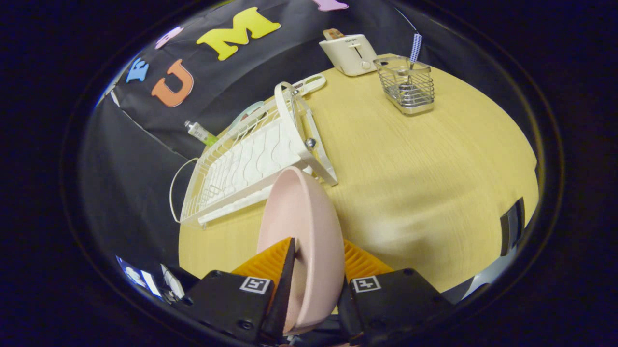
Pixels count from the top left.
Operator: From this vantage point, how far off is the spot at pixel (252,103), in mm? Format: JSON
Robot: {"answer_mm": 664}
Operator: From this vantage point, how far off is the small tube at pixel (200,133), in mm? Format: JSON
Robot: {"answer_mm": 481}
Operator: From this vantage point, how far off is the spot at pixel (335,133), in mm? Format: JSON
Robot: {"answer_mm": 273}
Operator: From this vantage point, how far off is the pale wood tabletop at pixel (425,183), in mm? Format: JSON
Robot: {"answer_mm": 149}
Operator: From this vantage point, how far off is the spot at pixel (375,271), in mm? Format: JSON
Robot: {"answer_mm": 75}
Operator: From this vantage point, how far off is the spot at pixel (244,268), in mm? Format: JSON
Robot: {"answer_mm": 79}
